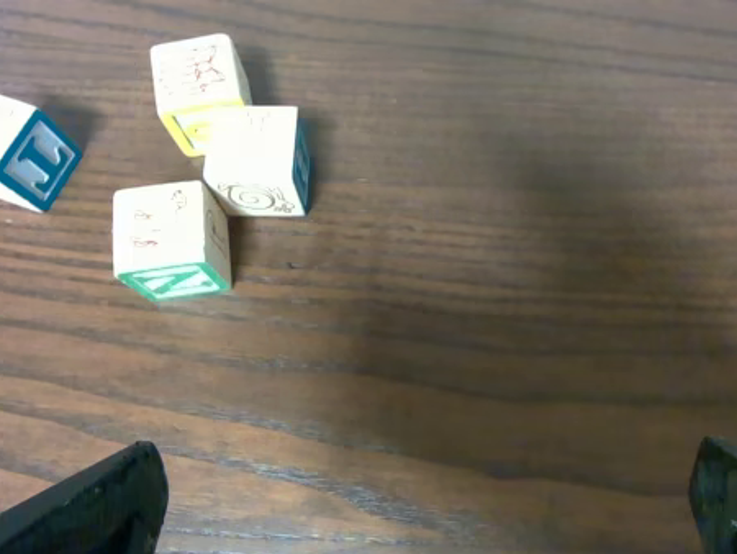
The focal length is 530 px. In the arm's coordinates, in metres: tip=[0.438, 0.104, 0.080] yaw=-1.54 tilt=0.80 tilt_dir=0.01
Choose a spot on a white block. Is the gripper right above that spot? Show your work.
White block: pixel (256, 161)
Where the gripper would land: (413, 493)
Offset right in the picture ≈ -0.054 m
Offset up in the picture ≈ 0.105 m
Picture right, in the arm's axes = (cos(yaw), sin(yaw)) = (cos(-1.54), sin(-1.54)) = (0.031, -1.000)
Picture up, in the arm's axes = (-sin(yaw), cos(yaw)) = (1.000, 0.031)
Move = offset right · picture right + offset up · picture up = -0.054 · (0.031, -1.000) + 0.105 · (1.000, 0.031) = (0.103, 0.057) m
New position = tip + move = (0.438, 0.104) + (0.103, 0.057) = (0.541, 0.161) m
Distance to move = √(0.103² + 0.057²) = 0.118 m
Lined up (within 0.02 m)? 0.118 ≥ 0.02, so no
